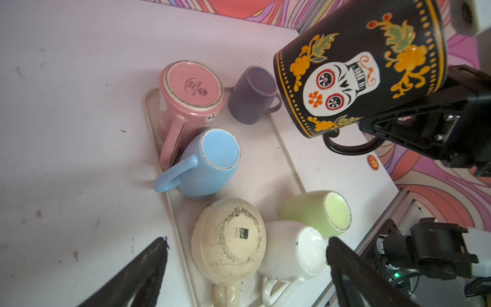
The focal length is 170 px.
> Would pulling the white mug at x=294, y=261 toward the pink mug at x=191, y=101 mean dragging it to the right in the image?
no
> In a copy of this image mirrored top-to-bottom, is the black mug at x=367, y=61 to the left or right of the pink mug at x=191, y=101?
right
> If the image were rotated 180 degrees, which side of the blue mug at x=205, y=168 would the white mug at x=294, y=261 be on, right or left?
left
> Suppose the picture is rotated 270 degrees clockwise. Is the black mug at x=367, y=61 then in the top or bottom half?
top
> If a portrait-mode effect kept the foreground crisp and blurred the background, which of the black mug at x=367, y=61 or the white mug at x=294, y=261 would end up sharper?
the black mug
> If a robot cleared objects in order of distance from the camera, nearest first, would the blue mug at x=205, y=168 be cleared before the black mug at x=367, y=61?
no
